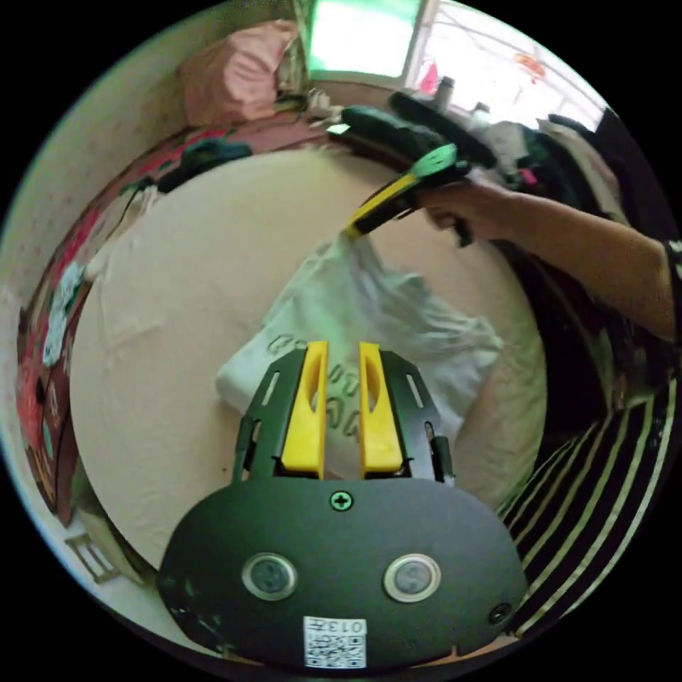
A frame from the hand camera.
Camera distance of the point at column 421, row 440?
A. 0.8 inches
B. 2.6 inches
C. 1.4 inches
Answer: B
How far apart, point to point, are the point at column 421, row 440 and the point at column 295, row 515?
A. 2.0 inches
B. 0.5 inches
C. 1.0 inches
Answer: A
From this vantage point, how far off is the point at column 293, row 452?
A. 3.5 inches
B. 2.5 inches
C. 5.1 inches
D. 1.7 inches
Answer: B
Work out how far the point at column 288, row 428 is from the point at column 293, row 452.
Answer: 0.4 inches
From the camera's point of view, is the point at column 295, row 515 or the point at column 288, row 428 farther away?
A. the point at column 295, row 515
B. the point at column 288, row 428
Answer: B
